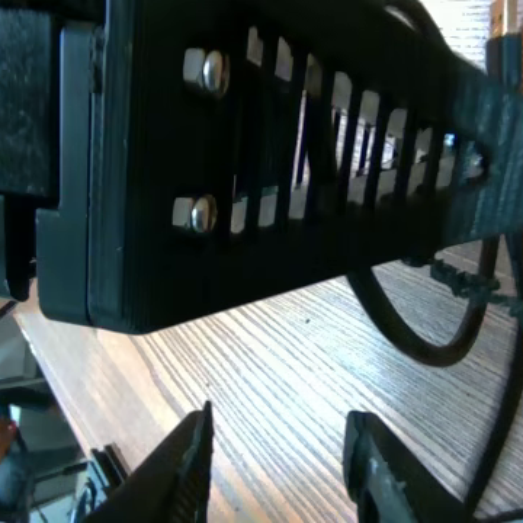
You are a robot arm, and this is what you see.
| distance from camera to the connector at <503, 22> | 17.2cm |
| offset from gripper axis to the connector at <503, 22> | Right by 8.0cm; up by 7.9cm |
